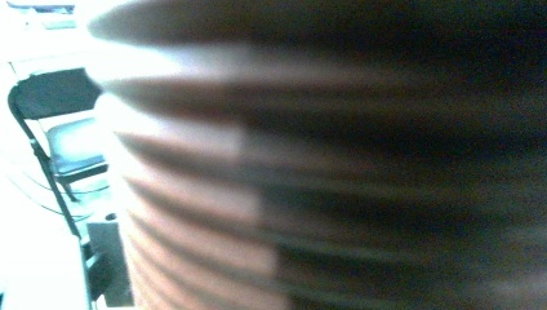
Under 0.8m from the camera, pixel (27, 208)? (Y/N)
N

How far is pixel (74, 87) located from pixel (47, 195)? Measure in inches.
~28.0in

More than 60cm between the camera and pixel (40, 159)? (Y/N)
Y

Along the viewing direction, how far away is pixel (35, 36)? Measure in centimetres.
Around 118.3cm.

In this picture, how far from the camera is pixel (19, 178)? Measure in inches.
About 48.2in.

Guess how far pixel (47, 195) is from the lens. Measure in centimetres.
Maybe 125.2cm.

